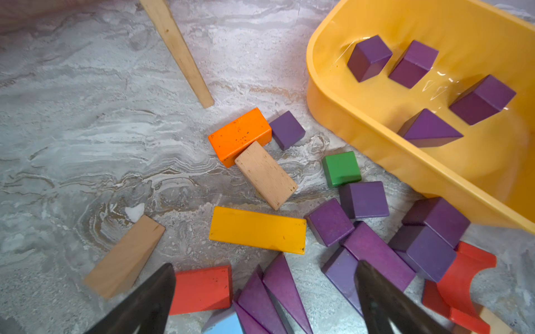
In the camera image, if the gripper moves a little to the right, is it moving toward or away from the green block near (340, 166)?
toward

If the green block near (340, 166) tows the yellow block near (244, 227) behind it, which way is the pair heading in the image, left or right?
right

